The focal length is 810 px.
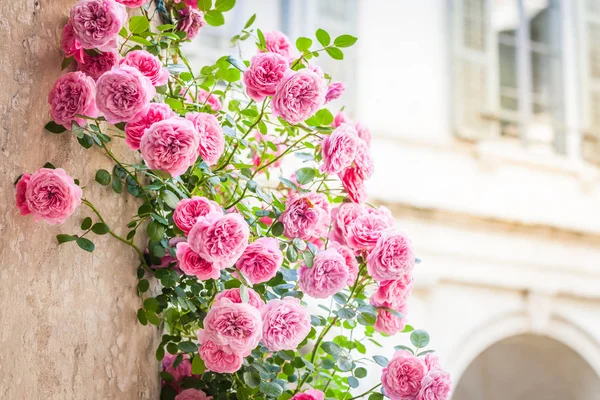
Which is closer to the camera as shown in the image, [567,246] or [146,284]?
[146,284]

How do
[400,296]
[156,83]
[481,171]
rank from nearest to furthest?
[156,83] < [400,296] < [481,171]

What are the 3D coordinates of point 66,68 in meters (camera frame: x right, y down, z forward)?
(-0.44, -0.25, 1.52)

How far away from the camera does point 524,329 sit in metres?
6.22

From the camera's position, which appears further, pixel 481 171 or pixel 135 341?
pixel 481 171

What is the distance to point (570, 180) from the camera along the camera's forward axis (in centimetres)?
662

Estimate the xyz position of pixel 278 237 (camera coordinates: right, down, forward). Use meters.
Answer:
(-0.05, 0.08, 1.71)

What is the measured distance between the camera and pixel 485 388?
7730 mm

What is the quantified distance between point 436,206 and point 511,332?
4.05 feet

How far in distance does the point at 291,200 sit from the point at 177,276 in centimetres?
28

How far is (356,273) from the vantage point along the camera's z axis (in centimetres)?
184

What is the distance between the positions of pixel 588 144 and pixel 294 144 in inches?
216

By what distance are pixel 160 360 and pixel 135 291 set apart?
187 mm

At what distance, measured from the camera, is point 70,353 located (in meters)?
1.47

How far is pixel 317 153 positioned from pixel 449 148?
4438 millimetres

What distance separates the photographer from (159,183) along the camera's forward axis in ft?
5.29

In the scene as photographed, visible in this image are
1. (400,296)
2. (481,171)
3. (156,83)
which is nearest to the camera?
(156,83)

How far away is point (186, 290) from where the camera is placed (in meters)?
1.82

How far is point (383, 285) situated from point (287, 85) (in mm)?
515

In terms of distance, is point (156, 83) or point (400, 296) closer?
point (156, 83)

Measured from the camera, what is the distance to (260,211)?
1.73m

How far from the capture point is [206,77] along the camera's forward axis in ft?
5.99

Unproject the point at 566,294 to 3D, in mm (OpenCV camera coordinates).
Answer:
(2113, 749, 6395)
